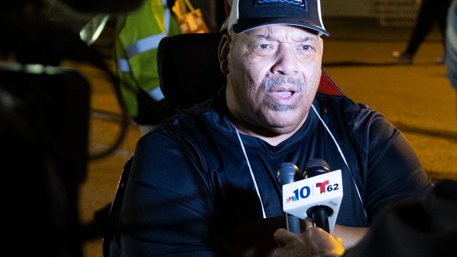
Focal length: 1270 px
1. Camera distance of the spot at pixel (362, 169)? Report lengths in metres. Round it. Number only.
2.5
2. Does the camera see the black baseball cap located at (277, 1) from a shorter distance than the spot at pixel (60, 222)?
nope
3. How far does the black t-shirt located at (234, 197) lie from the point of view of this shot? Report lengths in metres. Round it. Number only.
2.4
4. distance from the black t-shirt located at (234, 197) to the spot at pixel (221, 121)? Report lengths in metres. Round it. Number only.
0.2
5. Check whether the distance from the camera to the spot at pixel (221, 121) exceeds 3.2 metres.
nope
